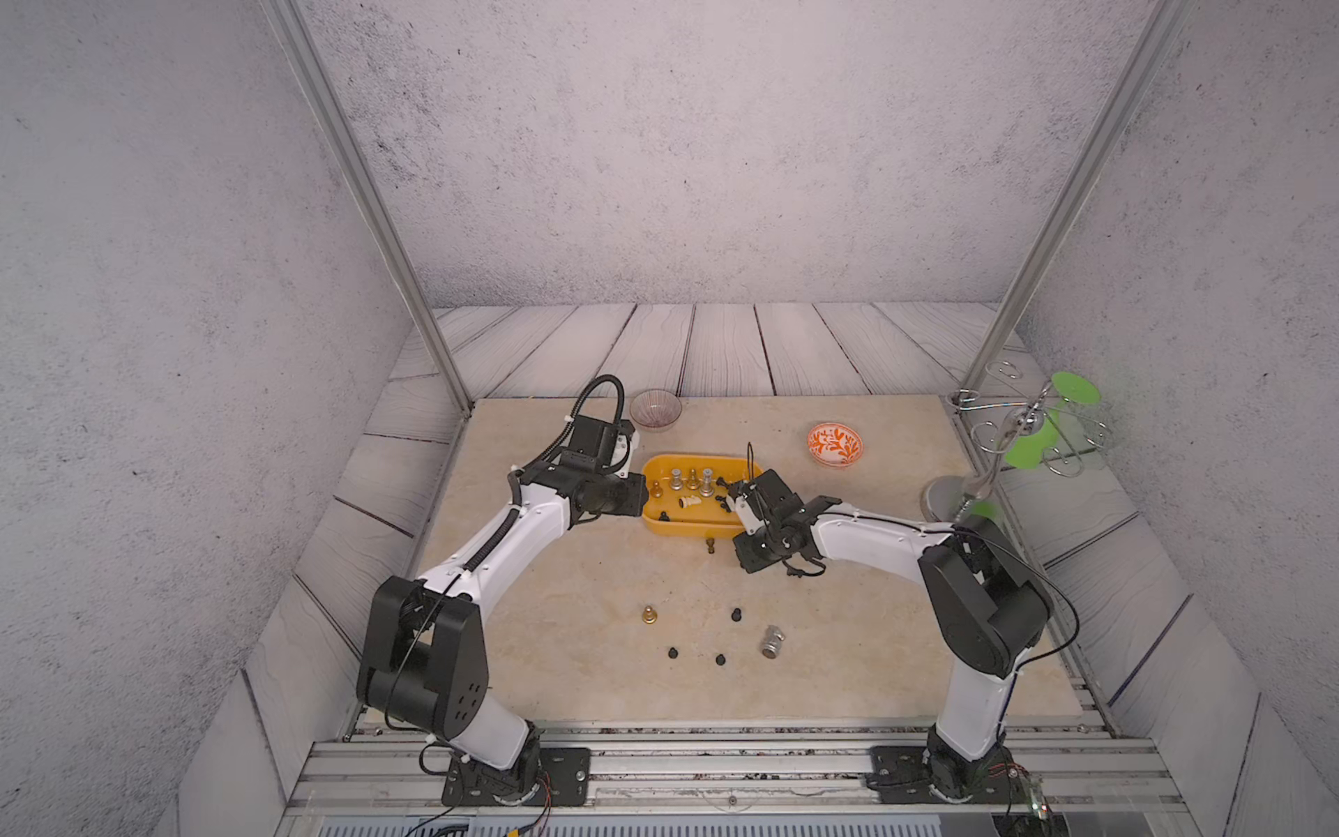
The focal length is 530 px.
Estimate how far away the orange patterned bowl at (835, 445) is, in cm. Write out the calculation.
Opposite edges: (807, 445), (863, 445)
True span ≈ 11.3 cm
Apparent span = 863 - 807 = 56 px
Depth = focal length · true span / apparent span = 530 · 11.3 / 56 = 106.9 cm
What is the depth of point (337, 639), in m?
0.823
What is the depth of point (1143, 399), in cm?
78.2
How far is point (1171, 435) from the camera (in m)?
0.738
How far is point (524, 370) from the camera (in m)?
1.208
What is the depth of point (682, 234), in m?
0.973
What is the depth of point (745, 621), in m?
0.896
